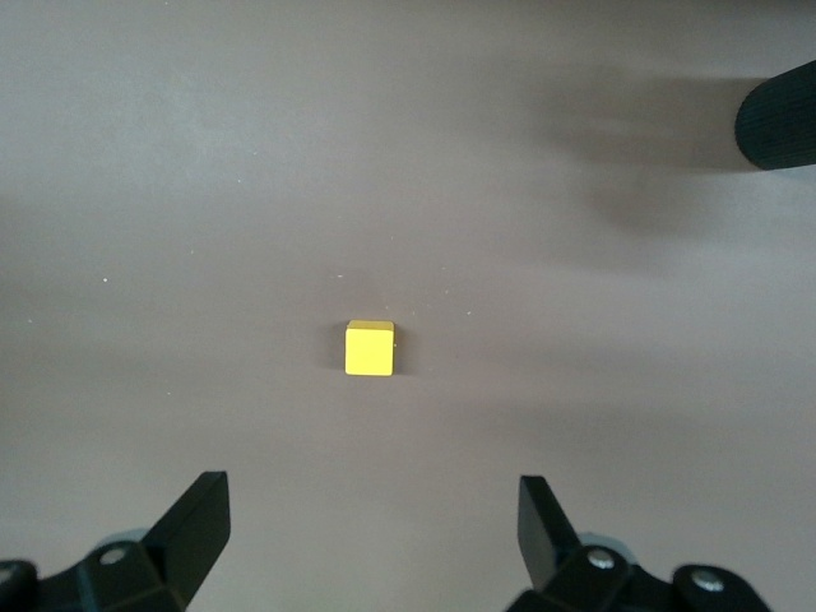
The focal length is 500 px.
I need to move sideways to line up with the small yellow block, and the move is 3cm left.
